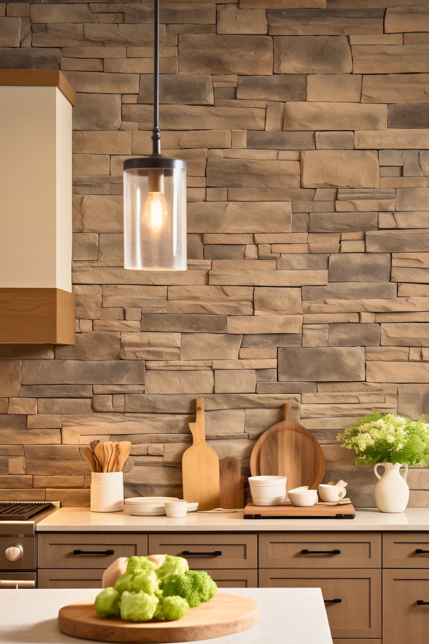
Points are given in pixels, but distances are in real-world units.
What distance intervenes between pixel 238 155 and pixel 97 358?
3.78 ft

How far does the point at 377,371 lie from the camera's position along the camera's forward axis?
4.21 meters

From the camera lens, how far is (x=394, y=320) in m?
4.22

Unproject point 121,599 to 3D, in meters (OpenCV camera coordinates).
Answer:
(-0.22, 0.67, 2.21)

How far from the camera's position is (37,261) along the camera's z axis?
3846 mm

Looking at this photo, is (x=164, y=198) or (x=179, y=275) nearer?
(x=164, y=198)

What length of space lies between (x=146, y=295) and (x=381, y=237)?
1131 millimetres

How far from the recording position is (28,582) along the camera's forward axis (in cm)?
352

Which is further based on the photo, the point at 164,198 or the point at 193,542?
the point at 193,542

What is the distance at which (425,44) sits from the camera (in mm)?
4234

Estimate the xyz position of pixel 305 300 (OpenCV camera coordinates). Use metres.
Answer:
(0.43, -0.10, 4.23)

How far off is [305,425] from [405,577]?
85cm

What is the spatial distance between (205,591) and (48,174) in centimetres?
214

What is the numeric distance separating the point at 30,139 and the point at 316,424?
70.7 inches

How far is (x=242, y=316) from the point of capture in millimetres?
4232

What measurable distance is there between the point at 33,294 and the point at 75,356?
0.51m

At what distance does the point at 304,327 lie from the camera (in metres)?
4.22

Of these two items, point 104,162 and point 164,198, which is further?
point 104,162

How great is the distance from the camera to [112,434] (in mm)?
4237

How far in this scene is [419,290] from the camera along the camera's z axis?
422cm

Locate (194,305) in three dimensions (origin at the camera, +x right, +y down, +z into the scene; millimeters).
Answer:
(-93, -79, 4231)
